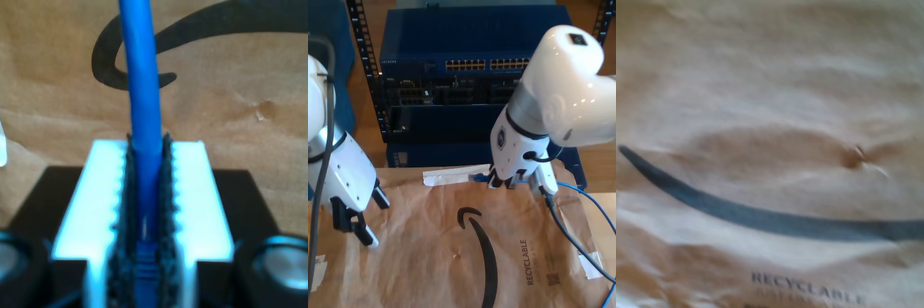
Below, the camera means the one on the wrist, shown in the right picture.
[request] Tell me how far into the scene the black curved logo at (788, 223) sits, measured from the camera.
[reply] Maybe 322mm.
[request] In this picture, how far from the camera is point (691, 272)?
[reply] Close to 386mm.
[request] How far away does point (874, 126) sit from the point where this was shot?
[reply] 258mm or so.
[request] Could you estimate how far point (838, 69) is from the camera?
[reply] Roughly 240mm from the viewpoint.
